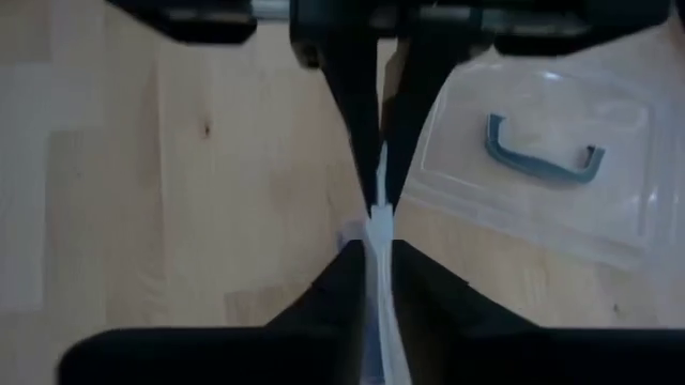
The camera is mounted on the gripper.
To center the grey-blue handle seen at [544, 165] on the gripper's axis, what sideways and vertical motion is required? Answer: 16.1 cm to the right, then 2.6 cm down
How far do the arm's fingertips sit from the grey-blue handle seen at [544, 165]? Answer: about 25.5 cm
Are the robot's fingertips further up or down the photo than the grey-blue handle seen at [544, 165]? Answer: down
